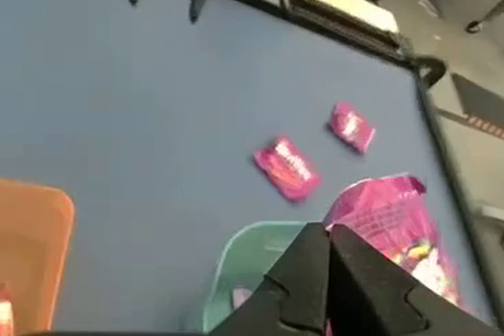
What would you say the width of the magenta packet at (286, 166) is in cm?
Around 7.8 centimeters.
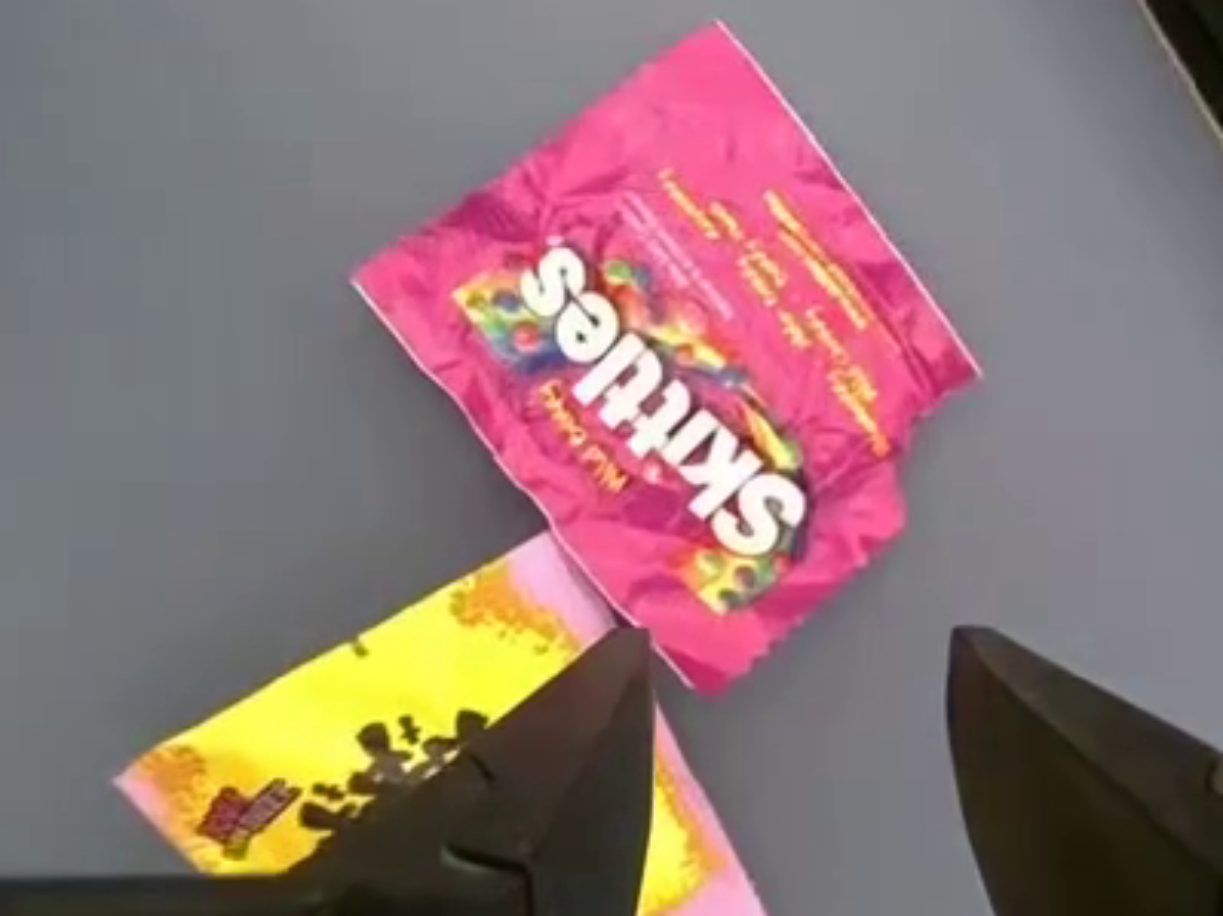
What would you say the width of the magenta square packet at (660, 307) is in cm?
Around 7.1 centimeters.
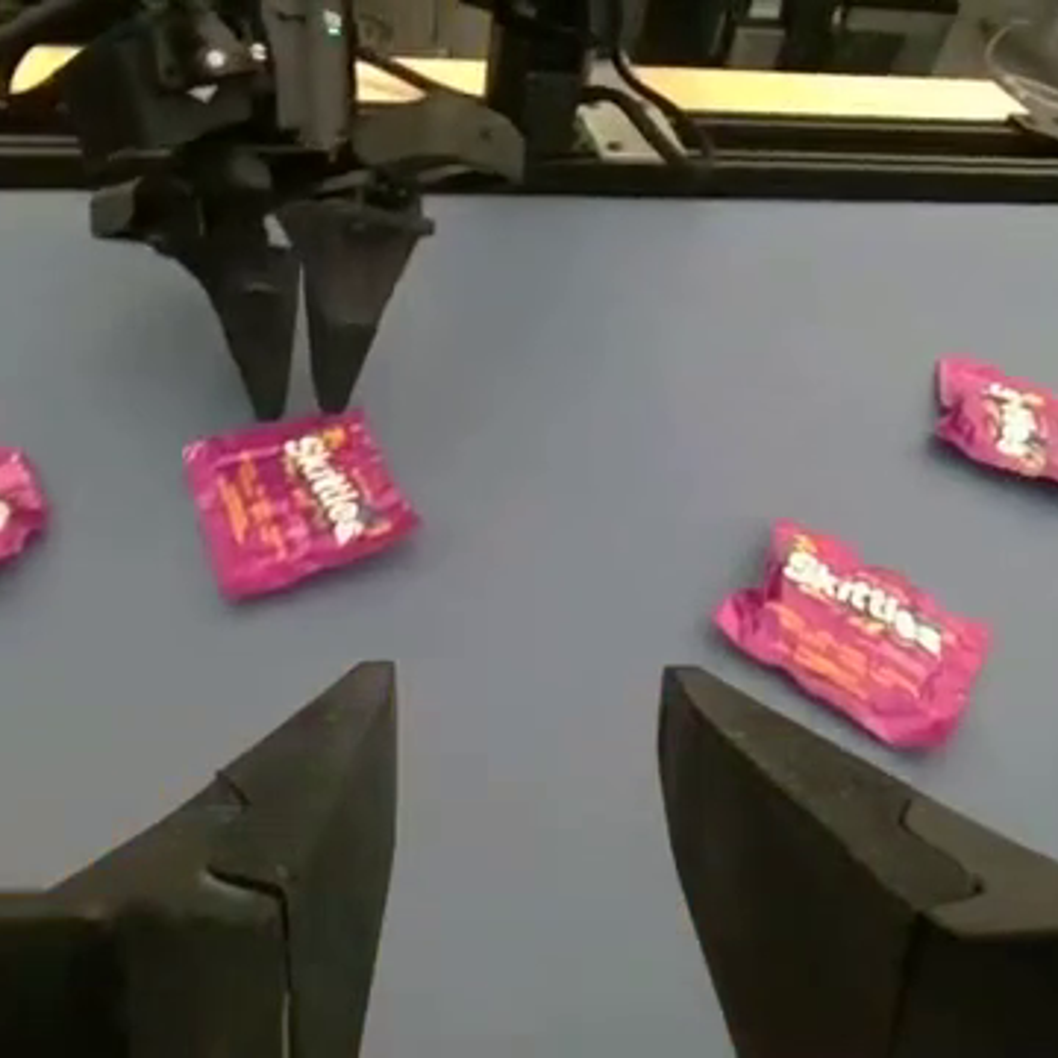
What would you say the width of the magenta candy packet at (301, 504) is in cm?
Around 7.3 centimeters.
